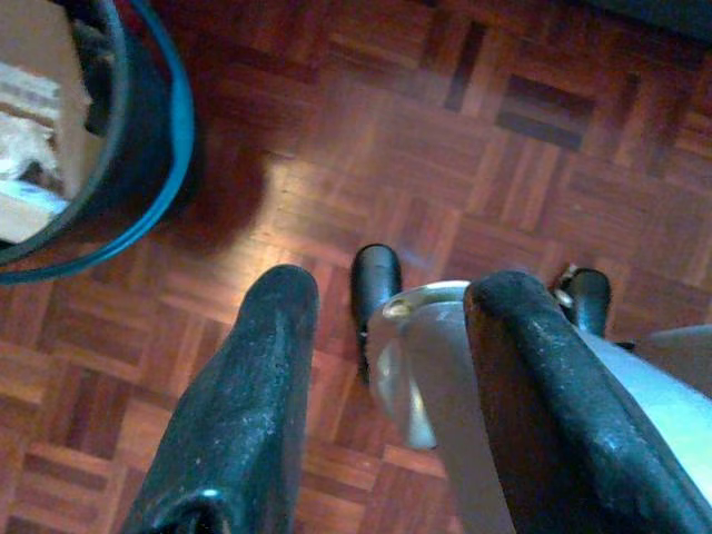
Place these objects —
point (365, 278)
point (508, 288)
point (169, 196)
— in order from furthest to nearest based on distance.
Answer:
point (365, 278) > point (169, 196) > point (508, 288)

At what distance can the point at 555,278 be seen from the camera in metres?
0.650

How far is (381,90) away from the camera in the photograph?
0.633m

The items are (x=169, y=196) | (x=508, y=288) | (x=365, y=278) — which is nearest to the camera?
(x=508, y=288)

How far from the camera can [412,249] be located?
2.115ft

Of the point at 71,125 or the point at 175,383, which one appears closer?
the point at 71,125

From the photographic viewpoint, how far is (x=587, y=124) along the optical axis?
0.639 metres

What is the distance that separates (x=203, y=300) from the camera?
65.8cm

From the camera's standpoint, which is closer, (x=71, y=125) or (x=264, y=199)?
(x=71, y=125)

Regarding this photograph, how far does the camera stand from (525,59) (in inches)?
24.88

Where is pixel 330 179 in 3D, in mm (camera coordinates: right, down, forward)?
(-40, -119, 651)

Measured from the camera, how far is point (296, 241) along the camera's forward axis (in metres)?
0.649

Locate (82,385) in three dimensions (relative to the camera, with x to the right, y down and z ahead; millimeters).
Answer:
(-411, 184, 669)

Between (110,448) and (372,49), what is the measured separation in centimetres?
69.8

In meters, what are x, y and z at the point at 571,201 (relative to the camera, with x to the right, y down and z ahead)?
(0.304, -0.086, 0.645)

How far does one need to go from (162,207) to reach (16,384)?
45.6 centimetres

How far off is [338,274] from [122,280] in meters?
0.316

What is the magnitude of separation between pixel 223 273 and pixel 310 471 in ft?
1.057

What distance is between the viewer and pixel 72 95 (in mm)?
441

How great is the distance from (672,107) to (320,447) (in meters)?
0.705

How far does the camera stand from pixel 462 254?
2.122 ft

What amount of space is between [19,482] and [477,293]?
850 millimetres

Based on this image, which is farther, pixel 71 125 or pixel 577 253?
pixel 577 253
